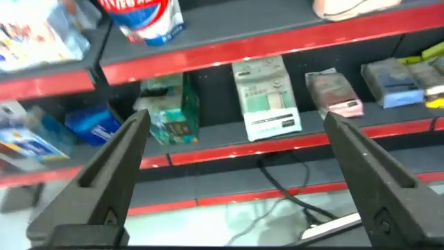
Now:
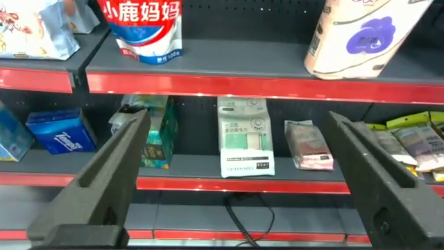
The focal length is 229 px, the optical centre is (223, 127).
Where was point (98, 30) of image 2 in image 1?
[103, 23]
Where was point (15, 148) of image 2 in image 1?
[63, 147]
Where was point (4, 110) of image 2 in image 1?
[46, 115]
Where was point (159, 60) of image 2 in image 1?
[164, 39]
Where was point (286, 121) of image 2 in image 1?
[306, 74]
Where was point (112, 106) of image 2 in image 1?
[134, 93]
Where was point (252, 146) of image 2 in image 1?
[275, 106]
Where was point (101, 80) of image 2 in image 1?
[117, 72]
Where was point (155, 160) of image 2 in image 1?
[184, 136]
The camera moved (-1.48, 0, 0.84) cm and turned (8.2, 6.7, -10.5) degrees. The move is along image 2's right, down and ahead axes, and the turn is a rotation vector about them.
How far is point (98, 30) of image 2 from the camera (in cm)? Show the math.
Same point in image 1: (103, 23)
Lens distortion: small
Without the rotation = (103, 23) rotated by (-8.2, -6.7, 10.5) degrees = (94, 33)
Parallax in x = 94 - 98 = -4 px, too small to triangulate
Depth by eye ≈ 51.9 cm
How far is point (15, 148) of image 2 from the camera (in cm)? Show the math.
Same point in image 1: (63, 147)
Lens distortion: small
Without the rotation = (63, 147) rotated by (-8.2, -6.7, 10.5) degrees = (12, 148)
Parallax in x = 12 - 15 = -3 px, too small to triangulate
Depth by eye ≈ 70.3 cm
